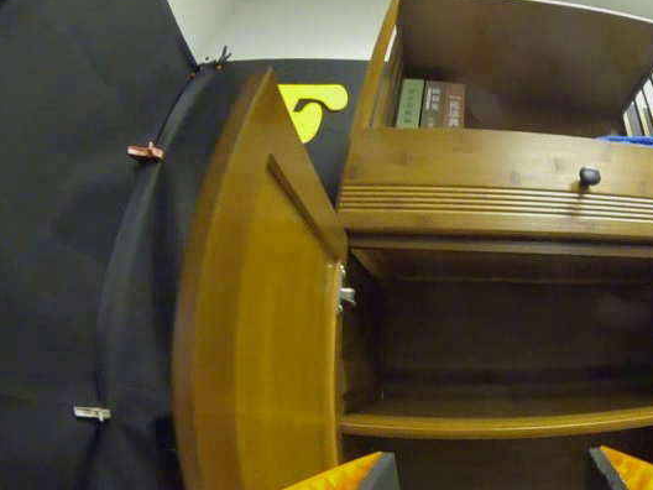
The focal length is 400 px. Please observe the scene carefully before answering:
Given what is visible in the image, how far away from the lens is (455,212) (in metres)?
0.410

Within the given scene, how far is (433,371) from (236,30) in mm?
1750

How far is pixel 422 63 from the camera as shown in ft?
2.670

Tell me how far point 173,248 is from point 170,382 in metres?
0.358

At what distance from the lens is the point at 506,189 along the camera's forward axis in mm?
403

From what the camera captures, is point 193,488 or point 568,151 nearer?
point 193,488

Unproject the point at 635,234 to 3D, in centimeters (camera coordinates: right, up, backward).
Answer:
(33.3, 1.8, -33.7)

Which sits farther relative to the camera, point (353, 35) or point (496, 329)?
point (353, 35)

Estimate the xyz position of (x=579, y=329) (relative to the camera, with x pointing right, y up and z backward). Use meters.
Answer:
(0.461, -0.183, -0.609)

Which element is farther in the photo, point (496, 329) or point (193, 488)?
point (496, 329)

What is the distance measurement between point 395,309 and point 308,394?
0.473 m

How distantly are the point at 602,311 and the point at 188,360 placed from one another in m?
0.736

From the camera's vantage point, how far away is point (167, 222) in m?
0.979

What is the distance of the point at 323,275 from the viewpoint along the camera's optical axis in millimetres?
355

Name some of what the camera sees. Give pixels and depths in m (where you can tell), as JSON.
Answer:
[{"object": "wooden shoe cabinet", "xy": [554, 188], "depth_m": 0.386}, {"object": "bare shelf", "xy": [548, 415]}]

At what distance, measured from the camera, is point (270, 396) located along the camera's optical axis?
0.211 m

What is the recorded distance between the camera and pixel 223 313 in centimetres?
16.2

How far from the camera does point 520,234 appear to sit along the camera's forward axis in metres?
0.385
